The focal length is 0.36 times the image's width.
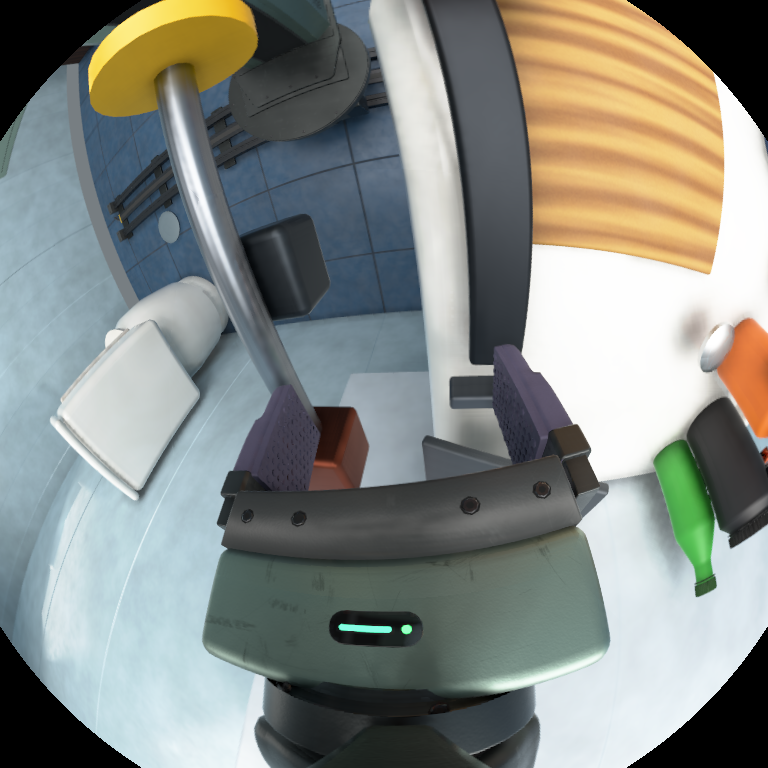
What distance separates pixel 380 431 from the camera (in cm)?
46.0

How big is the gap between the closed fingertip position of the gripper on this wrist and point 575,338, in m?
0.150

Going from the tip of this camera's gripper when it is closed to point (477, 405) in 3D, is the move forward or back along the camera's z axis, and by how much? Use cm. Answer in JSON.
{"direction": "forward", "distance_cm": 3.1}

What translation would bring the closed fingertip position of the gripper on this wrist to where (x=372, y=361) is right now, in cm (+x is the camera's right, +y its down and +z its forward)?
(-4.4, -8.0, 77.0)

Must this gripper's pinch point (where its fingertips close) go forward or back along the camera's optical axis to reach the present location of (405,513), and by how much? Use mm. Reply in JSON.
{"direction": "back", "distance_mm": 72}

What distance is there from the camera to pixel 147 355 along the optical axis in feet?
2.191

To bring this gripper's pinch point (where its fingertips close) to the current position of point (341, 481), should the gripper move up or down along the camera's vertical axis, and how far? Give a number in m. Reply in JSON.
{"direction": "down", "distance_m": 0.056}

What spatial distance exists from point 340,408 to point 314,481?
0.053 meters

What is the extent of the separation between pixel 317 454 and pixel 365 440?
2.03 inches

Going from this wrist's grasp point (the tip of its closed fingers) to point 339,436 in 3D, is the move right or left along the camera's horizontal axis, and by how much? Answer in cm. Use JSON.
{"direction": "left", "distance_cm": 3.4}

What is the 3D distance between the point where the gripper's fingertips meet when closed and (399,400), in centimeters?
37.8

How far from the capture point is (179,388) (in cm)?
80.9

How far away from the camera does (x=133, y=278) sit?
115.2 cm

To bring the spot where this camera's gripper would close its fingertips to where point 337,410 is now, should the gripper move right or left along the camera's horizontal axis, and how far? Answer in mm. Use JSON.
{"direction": "left", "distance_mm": 38}

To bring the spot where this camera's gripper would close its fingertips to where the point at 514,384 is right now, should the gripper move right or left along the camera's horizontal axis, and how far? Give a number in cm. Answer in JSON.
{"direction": "right", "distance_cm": 4.2}

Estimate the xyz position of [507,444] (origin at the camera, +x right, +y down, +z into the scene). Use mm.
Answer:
(54, 27, 110)

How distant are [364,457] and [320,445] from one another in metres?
0.047

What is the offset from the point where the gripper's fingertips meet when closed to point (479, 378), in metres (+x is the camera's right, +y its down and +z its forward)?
(0.056, -0.009, 0.038)

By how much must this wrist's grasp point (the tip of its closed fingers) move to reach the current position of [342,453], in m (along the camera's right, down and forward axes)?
(-0.031, 0.036, 0.029)

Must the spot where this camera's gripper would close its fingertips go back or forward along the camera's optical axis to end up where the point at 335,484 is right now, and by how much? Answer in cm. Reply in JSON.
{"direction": "forward", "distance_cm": 3.9}
